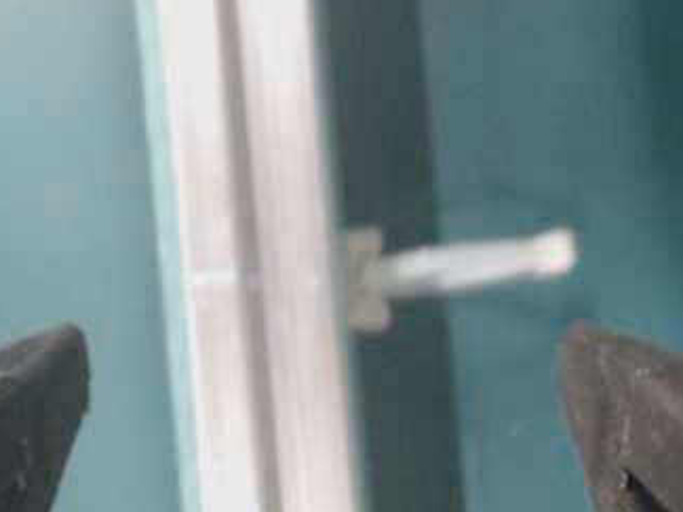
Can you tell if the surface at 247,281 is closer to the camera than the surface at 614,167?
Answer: yes
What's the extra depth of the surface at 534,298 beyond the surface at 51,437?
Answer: about 16.5 centimetres
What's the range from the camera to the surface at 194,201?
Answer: about 26.2 centimetres
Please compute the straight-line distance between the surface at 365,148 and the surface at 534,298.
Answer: about 5.0 centimetres
